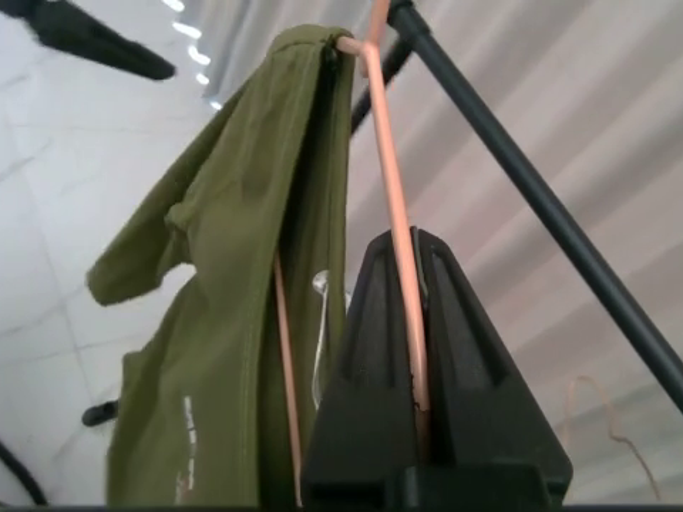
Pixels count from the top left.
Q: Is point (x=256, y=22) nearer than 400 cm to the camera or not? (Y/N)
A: Y
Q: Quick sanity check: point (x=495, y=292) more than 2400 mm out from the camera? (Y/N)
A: N
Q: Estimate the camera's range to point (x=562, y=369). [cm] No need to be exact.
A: 109
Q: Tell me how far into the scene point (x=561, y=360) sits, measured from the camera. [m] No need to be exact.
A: 1.09
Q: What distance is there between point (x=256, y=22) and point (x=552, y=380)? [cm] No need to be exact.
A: 156
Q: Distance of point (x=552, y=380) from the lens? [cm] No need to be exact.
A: 111
